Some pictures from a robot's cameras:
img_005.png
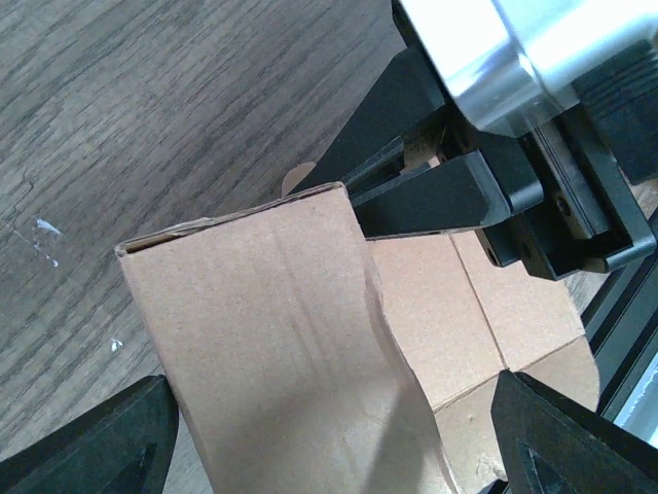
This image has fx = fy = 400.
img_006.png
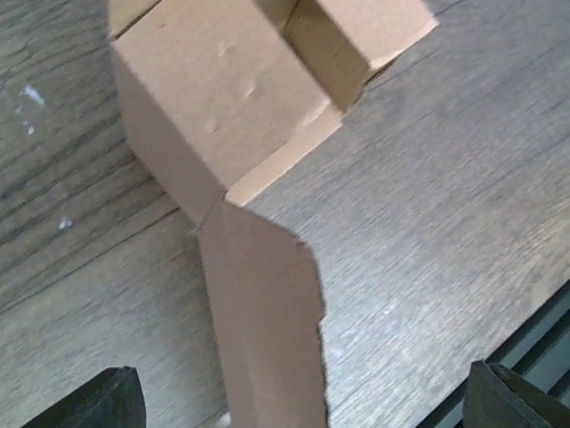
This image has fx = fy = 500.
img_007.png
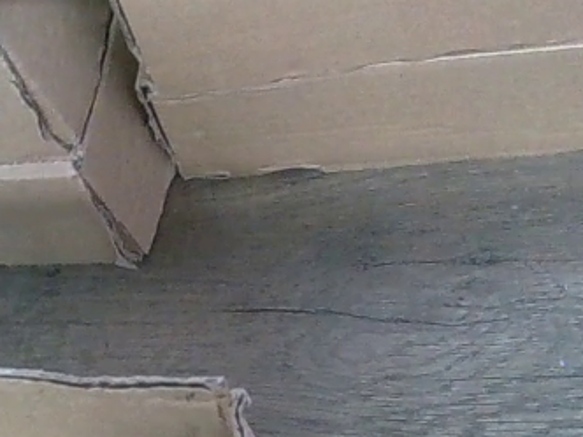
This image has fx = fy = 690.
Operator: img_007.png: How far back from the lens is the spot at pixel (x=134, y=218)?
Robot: ~25.8 cm.
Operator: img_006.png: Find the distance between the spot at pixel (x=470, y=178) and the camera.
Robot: ~31.3 cm.
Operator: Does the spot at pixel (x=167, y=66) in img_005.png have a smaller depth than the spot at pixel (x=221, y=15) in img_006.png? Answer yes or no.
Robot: No.
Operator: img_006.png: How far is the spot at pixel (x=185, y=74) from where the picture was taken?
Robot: ~14.8 cm.
